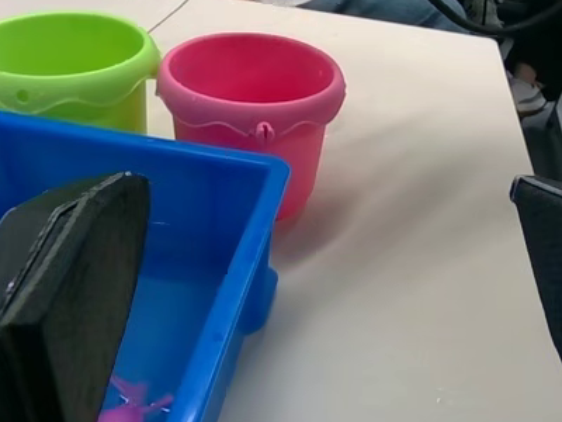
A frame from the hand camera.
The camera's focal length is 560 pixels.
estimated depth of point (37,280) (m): 0.063
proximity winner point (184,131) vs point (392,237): point (184,131)
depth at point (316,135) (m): 0.320
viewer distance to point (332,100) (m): 0.312
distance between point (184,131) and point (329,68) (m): 0.098
